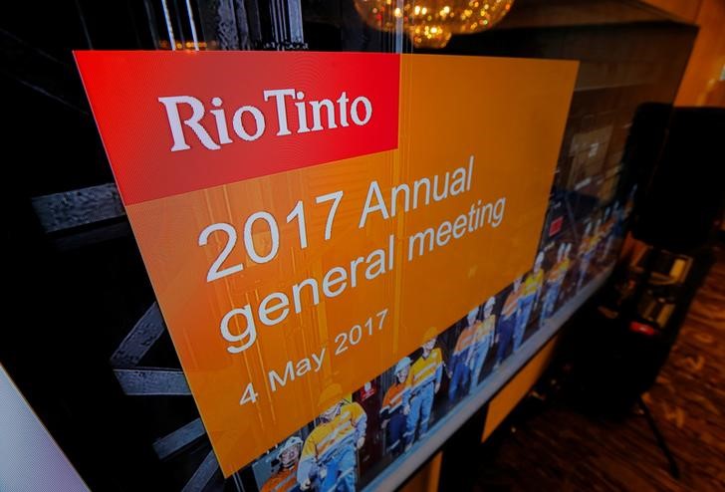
- Estimate the distance from the camera to the speaker stand @ [659, 439]. Tell me briefly.
- That's 68 inches.
- Tell me how far into the scene the black loudspeaker @ [643, 146] sits, measured from the camera. Tell me briefly.
- 63 inches from the camera.
- Need depth of pixel [212, 284] from the camera. Tell me briefly.
- Around 21 inches.
- what depth is pixel [14, 321] at
Tell me briefly.
- Depth: 17 inches.
- Between the speaker stand @ [659, 439] and the black loudspeaker @ [643, 146], how far is it? Tell me briefly.
- I get 51 inches.
